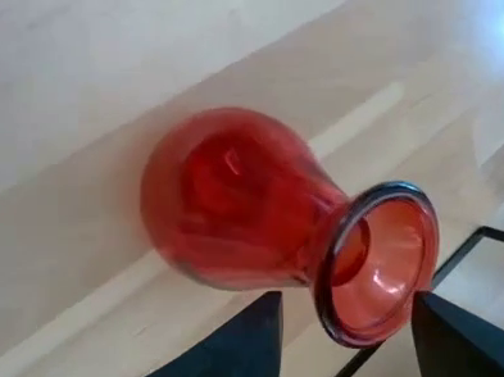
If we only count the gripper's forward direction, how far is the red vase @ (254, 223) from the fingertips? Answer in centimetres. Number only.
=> 2.6
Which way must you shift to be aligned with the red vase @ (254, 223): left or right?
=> left
